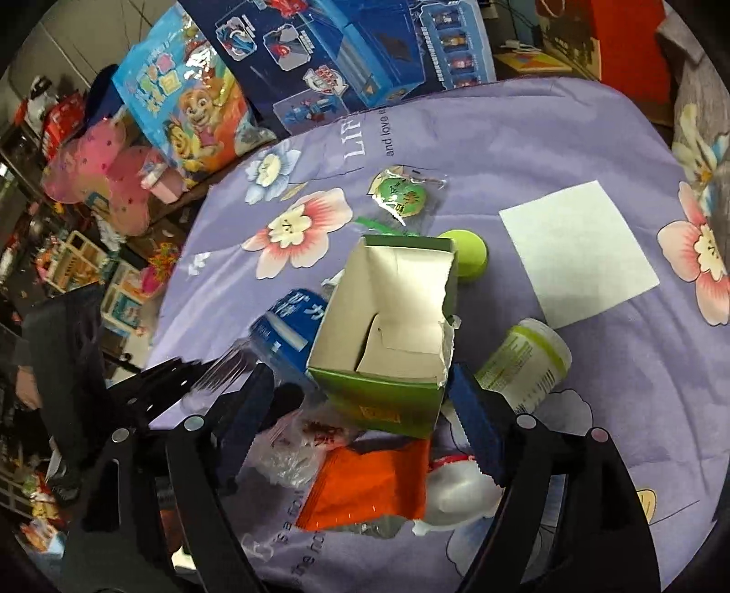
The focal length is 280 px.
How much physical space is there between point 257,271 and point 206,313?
0.106 meters

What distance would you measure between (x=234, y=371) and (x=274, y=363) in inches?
1.09

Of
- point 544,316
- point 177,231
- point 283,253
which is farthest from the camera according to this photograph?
point 177,231

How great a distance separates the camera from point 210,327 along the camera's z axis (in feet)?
1.157

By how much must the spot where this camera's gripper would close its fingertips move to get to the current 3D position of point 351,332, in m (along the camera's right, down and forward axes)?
(-0.007, -0.013, 0.043)

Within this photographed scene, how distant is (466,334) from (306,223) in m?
0.244

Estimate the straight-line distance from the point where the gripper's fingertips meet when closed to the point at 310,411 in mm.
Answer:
77

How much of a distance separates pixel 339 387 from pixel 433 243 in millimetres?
95

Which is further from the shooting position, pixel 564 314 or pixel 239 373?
pixel 564 314

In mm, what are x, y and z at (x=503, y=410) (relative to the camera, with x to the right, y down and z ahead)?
(47, 38, 78)

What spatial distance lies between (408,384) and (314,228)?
0.917 feet

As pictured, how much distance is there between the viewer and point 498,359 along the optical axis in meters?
0.159

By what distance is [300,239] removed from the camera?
35.6cm

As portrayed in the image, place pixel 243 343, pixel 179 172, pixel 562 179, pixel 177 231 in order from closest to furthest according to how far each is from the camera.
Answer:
pixel 243 343 < pixel 562 179 < pixel 179 172 < pixel 177 231

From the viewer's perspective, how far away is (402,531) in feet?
0.511

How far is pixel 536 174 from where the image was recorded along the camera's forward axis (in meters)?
0.252

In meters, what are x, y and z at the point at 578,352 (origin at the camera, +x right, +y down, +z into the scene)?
(0.171, 0.046, 0.169)

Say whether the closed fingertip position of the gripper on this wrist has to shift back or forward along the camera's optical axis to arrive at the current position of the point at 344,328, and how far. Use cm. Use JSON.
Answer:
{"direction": "forward", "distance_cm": 3.5}

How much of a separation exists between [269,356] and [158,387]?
3.43 inches

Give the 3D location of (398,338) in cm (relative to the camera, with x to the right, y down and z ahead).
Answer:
(2.6, 3.1, 19.7)

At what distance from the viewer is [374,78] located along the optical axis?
34.1cm

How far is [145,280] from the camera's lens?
91.2 cm

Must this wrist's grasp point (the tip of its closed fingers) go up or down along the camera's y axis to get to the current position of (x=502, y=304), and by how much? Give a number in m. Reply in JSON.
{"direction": "up", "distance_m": 0.028}

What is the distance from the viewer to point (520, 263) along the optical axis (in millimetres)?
224

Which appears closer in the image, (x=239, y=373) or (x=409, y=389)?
(x=409, y=389)

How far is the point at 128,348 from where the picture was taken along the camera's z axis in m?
1.474

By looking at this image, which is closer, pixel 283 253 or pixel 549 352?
pixel 549 352
